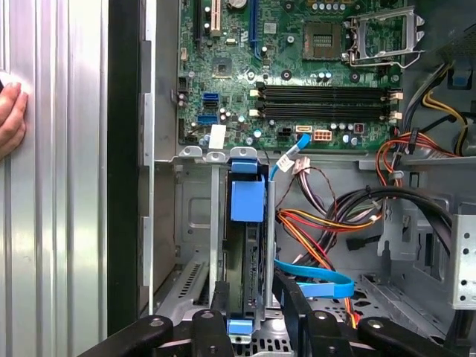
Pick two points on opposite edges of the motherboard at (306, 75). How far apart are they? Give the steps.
Physical size ≈ 24.3 cm
Opposite edges: (178, 75), (400, 75)
Apparent size = 400 - 178 = 222 px
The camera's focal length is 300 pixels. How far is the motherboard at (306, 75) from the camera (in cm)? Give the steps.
Depth = focal length · physical size / apparent size = 300 · 24.3 / 222 = 32.8 cm
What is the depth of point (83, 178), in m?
0.354
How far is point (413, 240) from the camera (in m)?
0.283
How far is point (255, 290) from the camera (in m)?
0.198
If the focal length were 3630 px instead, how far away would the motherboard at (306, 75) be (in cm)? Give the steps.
Depth = focal length · physical size / apparent size = 3630 · 24.3 / 222 = 397.3 cm
